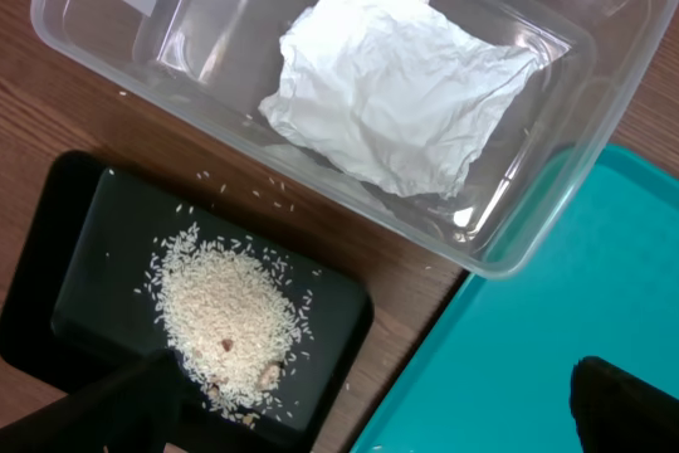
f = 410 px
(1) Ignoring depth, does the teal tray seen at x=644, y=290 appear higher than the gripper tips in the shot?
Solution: Yes
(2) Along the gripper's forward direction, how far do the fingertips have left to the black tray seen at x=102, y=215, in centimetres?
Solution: 24.8 centimetres
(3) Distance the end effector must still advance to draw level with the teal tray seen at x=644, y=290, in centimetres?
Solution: 19.6 centimetres
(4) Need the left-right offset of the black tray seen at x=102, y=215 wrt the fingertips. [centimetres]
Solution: Left by 23.9 centimetres
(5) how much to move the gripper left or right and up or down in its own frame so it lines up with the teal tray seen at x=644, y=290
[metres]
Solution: Right by 0.209 metres, then down by 0.112 metres
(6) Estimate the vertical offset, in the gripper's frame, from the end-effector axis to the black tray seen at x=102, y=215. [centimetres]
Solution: Down by 7.2 centimetres
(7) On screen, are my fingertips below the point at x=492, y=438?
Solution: No
